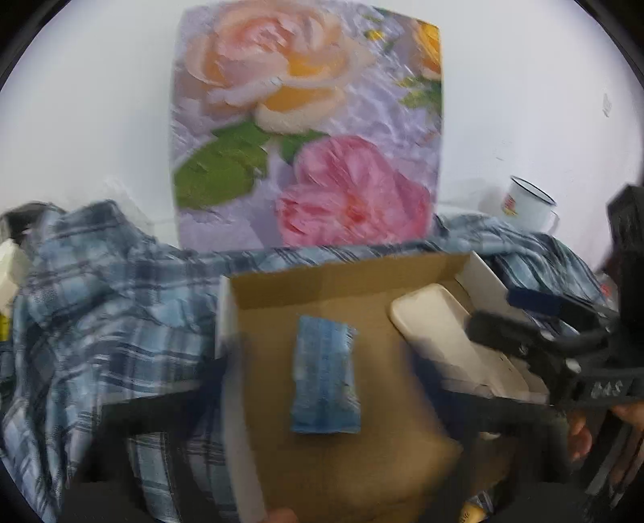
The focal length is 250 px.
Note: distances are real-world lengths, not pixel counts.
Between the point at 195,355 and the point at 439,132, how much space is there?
32.9 centimetres

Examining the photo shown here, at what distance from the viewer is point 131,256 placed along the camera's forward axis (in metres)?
0.193

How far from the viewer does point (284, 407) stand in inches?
5.60

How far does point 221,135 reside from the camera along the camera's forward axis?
0.651ft

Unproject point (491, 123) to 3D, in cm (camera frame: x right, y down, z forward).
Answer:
(31.2, -27.3, 31.5)

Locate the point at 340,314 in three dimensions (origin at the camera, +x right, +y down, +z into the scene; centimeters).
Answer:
(1.5, 3.5, 20.1)

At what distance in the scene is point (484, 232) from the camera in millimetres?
273

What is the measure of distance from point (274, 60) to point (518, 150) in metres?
0.509

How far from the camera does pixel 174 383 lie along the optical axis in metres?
0.142

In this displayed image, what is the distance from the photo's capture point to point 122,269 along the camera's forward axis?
0.152 meters

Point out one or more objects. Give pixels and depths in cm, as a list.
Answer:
- small blue packet (324,374): 13.0 cm

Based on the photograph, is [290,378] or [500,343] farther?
[290,378]

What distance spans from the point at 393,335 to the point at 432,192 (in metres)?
0.179

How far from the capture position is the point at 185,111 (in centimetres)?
17.8

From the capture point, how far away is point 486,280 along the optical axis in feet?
0.681

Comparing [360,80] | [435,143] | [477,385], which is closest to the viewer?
[477,385]

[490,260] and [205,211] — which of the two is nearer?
[205,211]

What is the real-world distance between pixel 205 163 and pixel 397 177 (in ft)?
0.661
